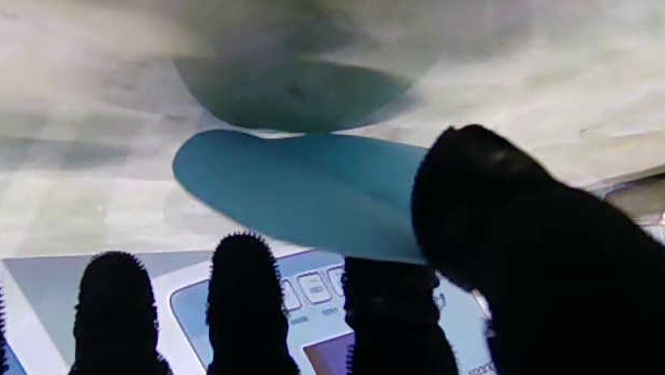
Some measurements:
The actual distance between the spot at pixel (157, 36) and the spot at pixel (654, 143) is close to 22.3 centimetres.
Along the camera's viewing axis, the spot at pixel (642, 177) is 35.4 centimetres out.
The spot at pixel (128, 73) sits 11.6 centimetres from the camera.
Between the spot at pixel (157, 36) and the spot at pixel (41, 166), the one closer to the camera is the spot at pixel (157, 36).
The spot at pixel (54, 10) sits 8.9 centimetres from the camera.
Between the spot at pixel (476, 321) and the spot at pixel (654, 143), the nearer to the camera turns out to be the spot at pixel (654, 143).
